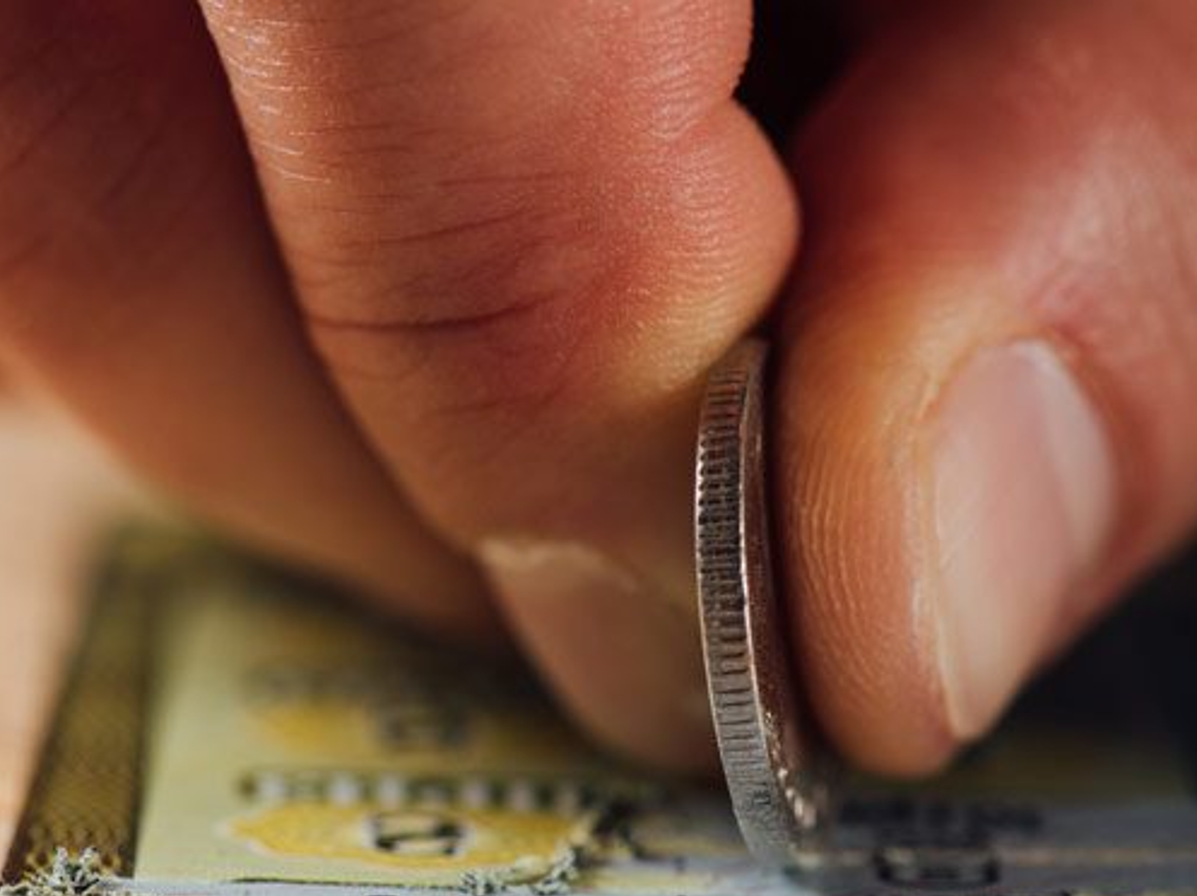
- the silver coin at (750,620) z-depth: 5 inches
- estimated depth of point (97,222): 6 inches
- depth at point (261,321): 6 inches
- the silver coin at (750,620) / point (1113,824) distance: 1 inch
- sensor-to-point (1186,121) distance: 6 inches
